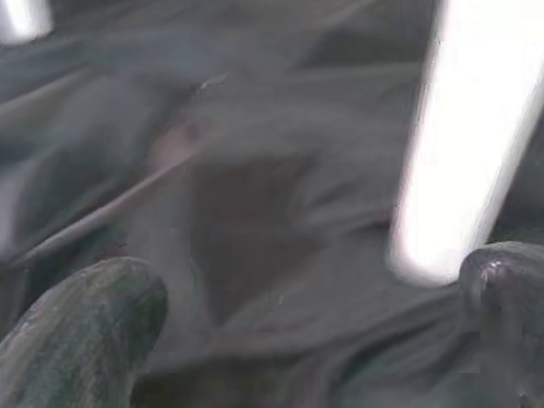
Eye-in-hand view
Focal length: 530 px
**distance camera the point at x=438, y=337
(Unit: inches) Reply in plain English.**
Measured from the camera, the point at x=438, y=337 is 5.4 inches away.

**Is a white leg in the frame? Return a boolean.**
True

